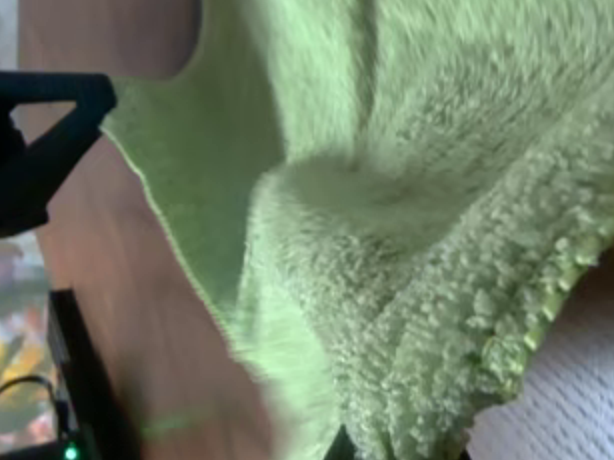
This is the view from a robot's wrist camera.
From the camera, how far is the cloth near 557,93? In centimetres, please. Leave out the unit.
13.7

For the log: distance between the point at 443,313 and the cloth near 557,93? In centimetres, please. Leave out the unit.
7.3

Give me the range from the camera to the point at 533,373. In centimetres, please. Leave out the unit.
15.7

